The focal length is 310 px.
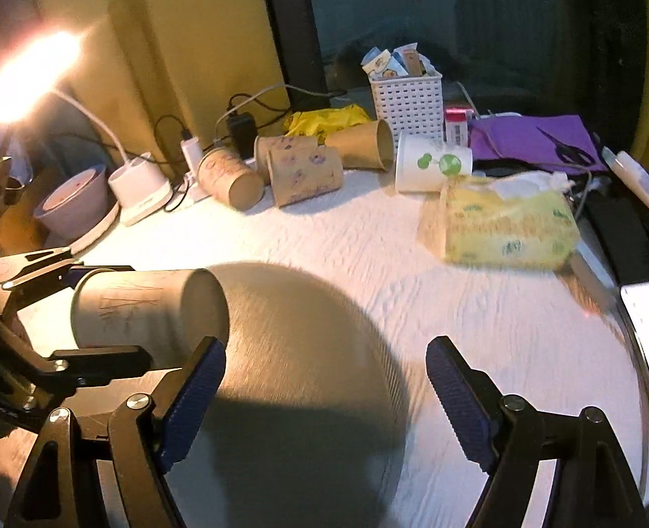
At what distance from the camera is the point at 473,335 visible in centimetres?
20.2

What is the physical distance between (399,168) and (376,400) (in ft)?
0.745

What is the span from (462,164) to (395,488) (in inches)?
11.64

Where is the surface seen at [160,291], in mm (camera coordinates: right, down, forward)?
(-84, 15, 142)

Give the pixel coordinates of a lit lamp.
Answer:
(30,74)

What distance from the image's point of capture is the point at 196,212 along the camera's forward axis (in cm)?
41.0

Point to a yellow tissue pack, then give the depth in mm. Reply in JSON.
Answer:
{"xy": [504, 224], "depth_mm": 212}

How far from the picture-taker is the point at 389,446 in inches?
6.27

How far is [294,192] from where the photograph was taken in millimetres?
343

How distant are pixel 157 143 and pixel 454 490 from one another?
570 mm

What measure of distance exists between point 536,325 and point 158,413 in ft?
0.795

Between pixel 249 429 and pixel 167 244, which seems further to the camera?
pixel 167 244

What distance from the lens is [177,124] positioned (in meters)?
0.423

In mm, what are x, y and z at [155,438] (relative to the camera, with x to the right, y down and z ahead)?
(-45, 46, 63)

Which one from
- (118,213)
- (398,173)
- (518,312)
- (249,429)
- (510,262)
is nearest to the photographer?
(249,429)

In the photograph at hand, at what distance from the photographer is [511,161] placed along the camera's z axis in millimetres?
303

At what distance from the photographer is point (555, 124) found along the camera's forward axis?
1.085 ft

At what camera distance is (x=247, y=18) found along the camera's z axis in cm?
32.5

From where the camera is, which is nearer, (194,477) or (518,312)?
(194,477)
